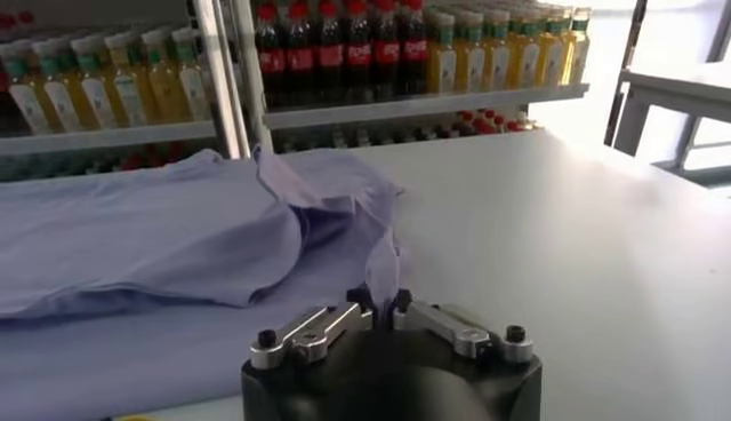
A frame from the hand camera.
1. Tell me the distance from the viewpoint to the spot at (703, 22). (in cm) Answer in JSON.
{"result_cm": 170}
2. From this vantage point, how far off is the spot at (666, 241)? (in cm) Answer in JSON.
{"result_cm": 24}
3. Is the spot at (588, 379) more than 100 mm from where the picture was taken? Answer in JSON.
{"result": true}
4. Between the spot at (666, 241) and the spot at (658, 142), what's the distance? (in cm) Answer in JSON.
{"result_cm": 231}
